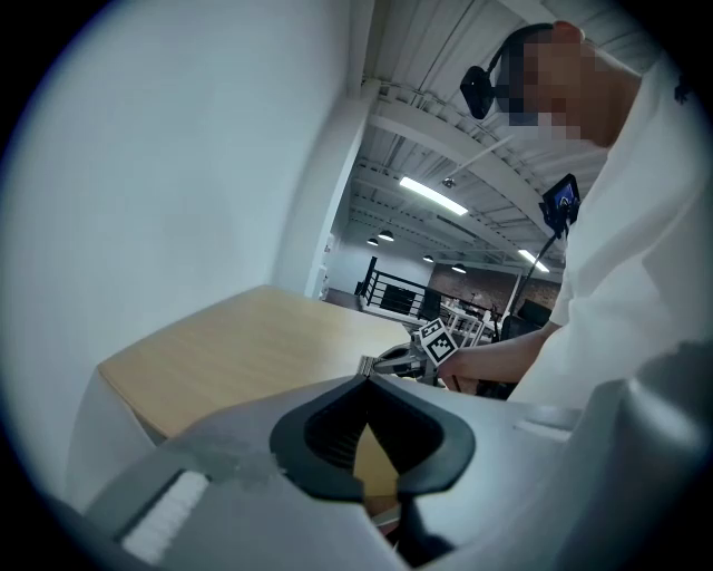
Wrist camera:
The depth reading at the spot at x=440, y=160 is 199 cm.
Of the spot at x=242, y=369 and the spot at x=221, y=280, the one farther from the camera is the spot at x=221, y=280.
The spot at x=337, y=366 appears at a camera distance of 49 cm.
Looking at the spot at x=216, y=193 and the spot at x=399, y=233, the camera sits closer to the spot at x=216, y=193.
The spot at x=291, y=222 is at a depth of 119 cm.
